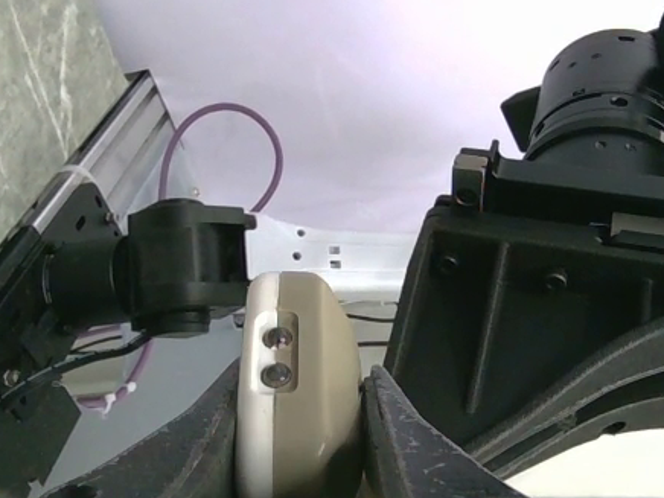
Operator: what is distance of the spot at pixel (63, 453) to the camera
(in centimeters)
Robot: 46.1 cm, roughly.
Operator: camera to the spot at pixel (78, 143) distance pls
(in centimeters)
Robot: It's 55.2 cm away.
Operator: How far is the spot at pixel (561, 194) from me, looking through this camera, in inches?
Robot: Around 7.2 in.
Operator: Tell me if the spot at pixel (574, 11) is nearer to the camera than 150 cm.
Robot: yes
